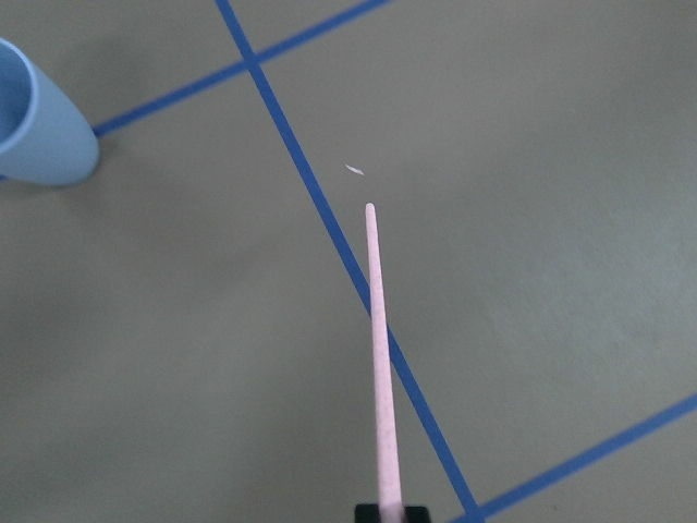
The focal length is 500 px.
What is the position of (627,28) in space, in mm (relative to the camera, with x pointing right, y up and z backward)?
(238, 198, -430)

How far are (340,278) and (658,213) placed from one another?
264 mm

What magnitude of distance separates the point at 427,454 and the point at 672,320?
0.221 meters

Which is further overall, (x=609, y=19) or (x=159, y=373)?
(x=609, y=19)

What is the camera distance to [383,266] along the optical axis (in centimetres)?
40.2

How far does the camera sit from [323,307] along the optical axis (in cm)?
39.7

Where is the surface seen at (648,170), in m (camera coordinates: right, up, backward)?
(0.246, 0.074, -0.414)

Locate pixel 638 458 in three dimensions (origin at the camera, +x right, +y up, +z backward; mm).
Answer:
(221, -152, -385)

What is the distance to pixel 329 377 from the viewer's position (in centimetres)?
39.0

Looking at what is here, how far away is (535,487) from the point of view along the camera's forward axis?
0.381 metres

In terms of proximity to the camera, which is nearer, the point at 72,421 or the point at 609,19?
the point at 72,421

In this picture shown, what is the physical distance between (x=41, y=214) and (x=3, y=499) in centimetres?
21.9

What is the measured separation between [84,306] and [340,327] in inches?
7.95

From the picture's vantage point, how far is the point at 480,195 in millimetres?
410

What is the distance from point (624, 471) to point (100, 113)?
19.88 inches

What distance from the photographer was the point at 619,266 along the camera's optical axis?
40.3 centimetres

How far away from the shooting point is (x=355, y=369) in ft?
1.282

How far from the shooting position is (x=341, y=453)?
38.2 cm

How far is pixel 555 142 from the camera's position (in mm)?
417

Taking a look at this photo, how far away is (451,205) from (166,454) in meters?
0.294
